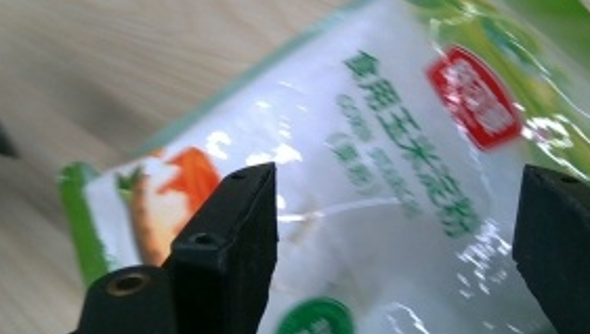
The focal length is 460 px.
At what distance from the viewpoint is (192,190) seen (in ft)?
0.48

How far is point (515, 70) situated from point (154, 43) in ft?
0.59

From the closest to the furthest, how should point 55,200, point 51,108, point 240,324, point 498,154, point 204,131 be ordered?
point 240,324, point 498,154, point 204,131, point 55,200, point 51,108

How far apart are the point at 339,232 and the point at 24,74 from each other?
229 mm

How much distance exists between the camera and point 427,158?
5.35 inches

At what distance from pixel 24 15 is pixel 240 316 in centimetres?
29.5

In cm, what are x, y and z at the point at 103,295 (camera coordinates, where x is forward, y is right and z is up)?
(6.6, -2.6, -1.7)

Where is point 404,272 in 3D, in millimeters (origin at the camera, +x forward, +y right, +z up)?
(128, 31, -30)

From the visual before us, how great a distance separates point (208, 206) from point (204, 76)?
154mm

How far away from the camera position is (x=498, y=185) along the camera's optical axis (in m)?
0.13

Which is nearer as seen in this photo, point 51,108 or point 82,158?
point 82,158

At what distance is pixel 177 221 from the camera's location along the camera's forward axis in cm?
14.3

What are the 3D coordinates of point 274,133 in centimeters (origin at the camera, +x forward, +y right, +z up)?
(14.7, -0.6, 1.1)

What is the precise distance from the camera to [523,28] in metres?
0.15

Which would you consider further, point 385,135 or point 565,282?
point 385,135

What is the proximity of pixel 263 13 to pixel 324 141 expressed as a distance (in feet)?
0.35

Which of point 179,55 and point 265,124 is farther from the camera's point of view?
point 179,55

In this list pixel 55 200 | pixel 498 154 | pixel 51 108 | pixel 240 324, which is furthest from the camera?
pixel 51 108

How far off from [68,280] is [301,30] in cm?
15.2

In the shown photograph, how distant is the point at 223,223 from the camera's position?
7.6 cm

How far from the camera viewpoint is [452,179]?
133mm

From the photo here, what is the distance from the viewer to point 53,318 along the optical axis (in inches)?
8.25

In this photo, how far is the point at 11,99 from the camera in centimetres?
27.3
